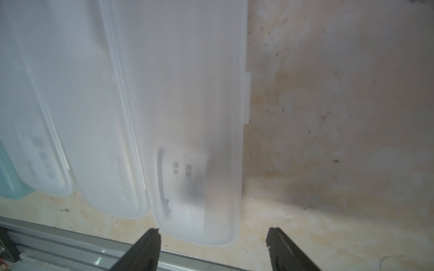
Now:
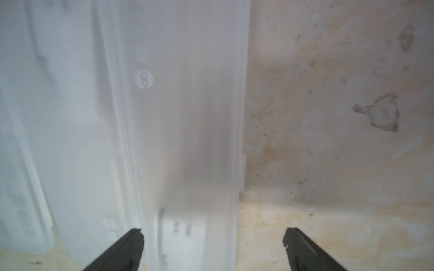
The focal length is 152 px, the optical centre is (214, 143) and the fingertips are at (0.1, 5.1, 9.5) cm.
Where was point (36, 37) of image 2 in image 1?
out of view
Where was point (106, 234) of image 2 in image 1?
[112, 176]
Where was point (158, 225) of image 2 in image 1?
[158, 164]
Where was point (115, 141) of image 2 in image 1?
[111, 70]
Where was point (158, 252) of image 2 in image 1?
[160, 196]
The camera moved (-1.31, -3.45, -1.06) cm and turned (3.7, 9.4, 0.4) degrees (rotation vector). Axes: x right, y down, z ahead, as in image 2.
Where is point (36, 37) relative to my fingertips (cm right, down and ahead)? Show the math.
Match in image 1: out of view, so can't triangulate
Estimated depth ≈ 8.9 cm
Right of the camera ≈ -10.4 cm
Down from the camera ≈ -5.8 cm
From the fingertips = (right, down, depth) - fingertips = (-10.4, -5.8, 8.9) - (0.1, 5.1, 9.5) = (-10.5, -10.9, -0.6) cm
Between the fingers? no
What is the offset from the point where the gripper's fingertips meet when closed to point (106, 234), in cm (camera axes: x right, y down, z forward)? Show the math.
Match in image 1: (112, 176)
Lens distortion: small, but non-square pixels can throw off triangulation
Estimated depth ≈ 12.6 cm
Right of the camera ≈ -9.0 cm
Down from the camera ≈ 7.0 cm
From the fingertips = (right, down, depth) - fingertips = (-9.0, 7.0, 12.6) - (0.1, 5.1, 9.5) = (-9.1, 1.9, 3.1) cm
Between the fingers? no
